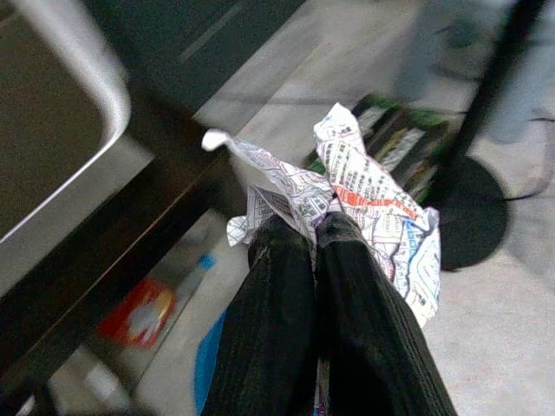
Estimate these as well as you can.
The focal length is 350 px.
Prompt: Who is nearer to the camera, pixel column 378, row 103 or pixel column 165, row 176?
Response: Pixel column 165, row 176

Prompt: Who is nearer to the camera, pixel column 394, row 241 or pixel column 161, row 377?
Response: Pixel column 394, row 241

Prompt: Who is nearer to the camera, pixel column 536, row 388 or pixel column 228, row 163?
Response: Pixel column 228, row 163

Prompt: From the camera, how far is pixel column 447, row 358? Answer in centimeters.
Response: Roughly 59.2 centimetres

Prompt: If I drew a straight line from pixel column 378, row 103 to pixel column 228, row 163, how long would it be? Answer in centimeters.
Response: Roughly 44.6 centimetres

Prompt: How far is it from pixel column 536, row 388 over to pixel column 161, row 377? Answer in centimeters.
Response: Roughly 64.6 centimetres

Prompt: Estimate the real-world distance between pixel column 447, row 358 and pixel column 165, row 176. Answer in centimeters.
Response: Roughly 55.7 centimetres

